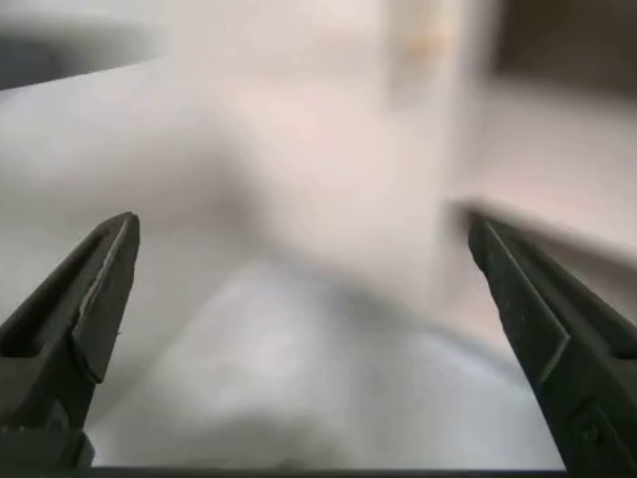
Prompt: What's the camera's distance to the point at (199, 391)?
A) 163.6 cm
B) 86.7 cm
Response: B

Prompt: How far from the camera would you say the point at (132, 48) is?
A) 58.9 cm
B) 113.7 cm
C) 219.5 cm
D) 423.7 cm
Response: A

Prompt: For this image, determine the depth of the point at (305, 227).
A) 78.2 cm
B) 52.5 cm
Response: A

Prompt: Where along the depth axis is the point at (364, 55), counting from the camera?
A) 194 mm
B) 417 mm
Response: B

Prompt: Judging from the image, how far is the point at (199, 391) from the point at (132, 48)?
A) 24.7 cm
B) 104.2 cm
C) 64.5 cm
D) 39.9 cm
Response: C

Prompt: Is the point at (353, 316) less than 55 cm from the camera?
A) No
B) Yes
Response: A

